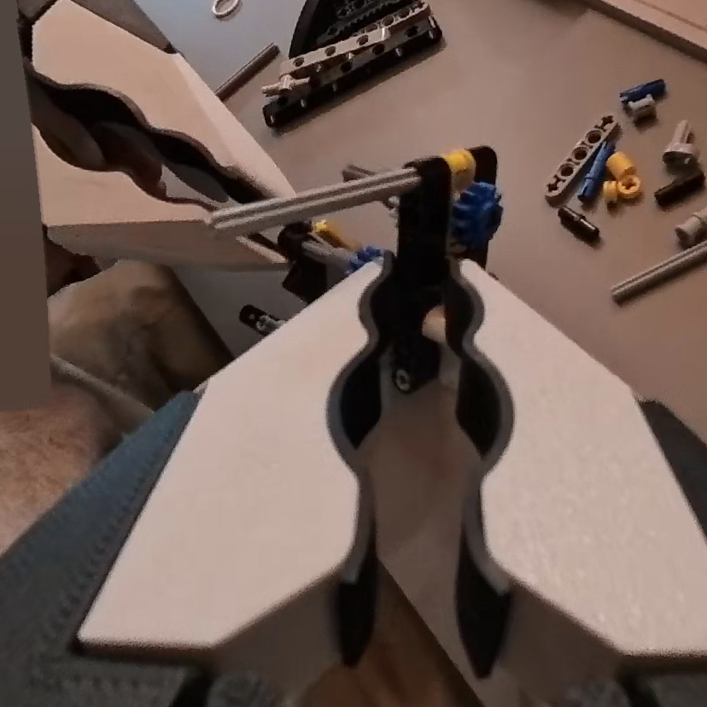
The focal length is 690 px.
From where the camera stands, is the spot at pixel 432,412 or the spot at pixel 177,465 closer?
A: the spot at pixel 177,465
B: the spot at pixel 432,412
A
Can you tell me whether the spot at pixel 224,226 or the spot at pixel 527,639 is closer to the camera?
A: the spot at pixel 527,639
B: the spot at pixel 224,226
A
How much distance separates the camera from the spot at pixel 400,130?
A: 14.8 cm
B: 28.1 cm
B
